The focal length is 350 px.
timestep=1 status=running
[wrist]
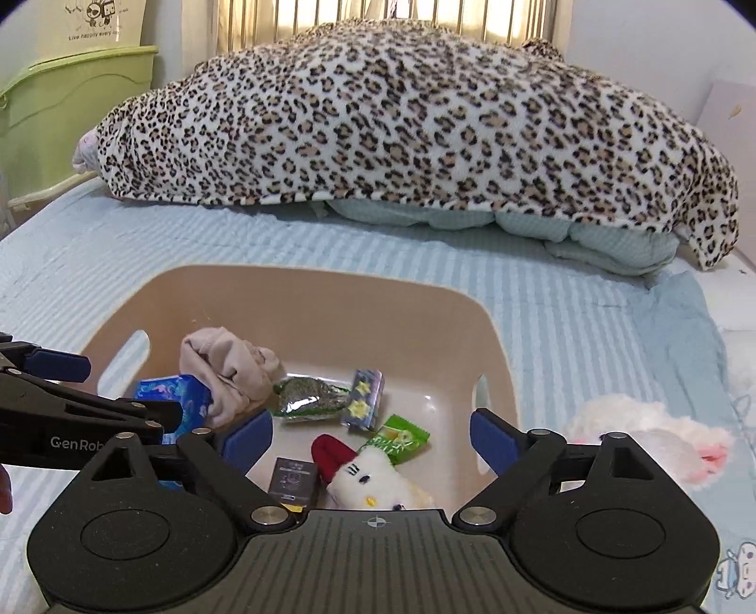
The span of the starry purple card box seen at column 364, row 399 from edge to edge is 0.03 m.
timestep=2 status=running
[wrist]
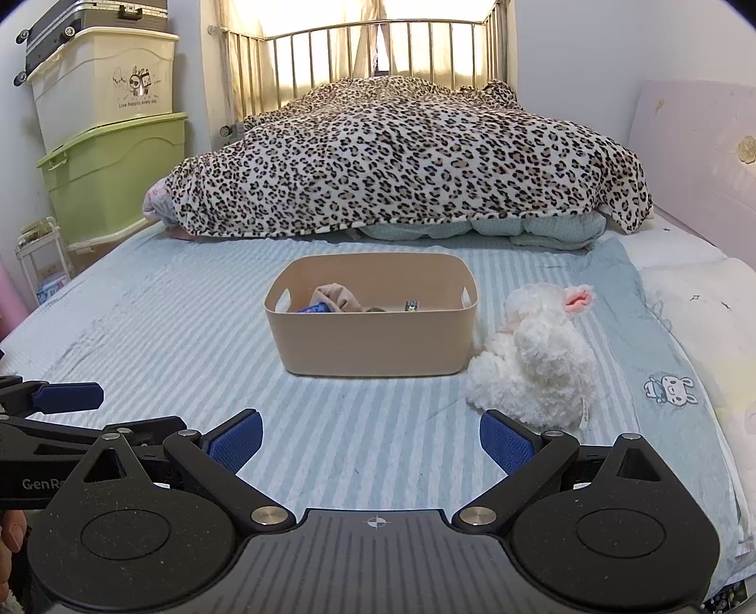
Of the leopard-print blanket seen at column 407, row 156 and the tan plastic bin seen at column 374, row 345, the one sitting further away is the leopard-print blanket.
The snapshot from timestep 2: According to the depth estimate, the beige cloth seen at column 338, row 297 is 0.57 m from the camera.
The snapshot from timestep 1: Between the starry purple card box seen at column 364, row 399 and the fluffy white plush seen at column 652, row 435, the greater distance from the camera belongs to the starry purple card box.
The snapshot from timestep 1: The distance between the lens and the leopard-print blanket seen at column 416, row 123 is 0.46 m.
